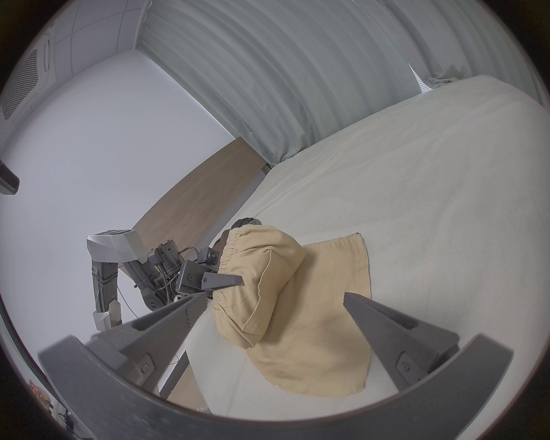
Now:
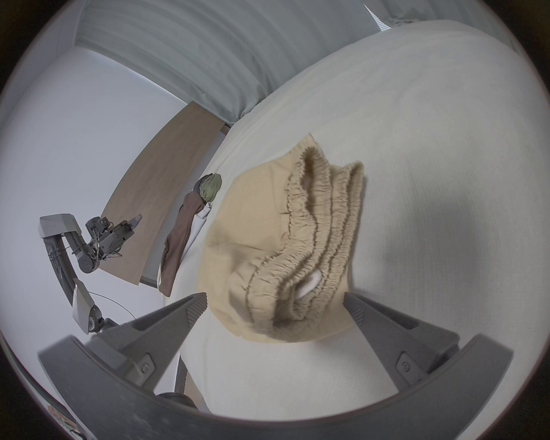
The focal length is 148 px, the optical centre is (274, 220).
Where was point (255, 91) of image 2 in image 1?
[299, 139]
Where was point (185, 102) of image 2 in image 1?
[233, 136]
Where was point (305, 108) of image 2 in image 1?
[352, 187]
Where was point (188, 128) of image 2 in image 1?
[233, 162]
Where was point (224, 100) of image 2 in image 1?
[269, 142]
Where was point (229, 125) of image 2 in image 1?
[269, 166]
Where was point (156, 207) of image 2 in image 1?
[190, 230]
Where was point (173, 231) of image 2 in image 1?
hidden
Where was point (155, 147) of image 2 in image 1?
[200, 173]
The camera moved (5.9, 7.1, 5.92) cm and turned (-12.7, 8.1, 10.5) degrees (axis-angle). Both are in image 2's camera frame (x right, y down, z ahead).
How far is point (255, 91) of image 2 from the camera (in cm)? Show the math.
Same point in image 1: (299, 139)
Lens distortion: too large to triangulate
Depth by eye ≈ 92.4 cm
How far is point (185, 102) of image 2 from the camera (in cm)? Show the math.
Same point in image 1: (233, 136)
Lens distortion: too large to triangulate
Depth by eye ≈ 102.3 cm
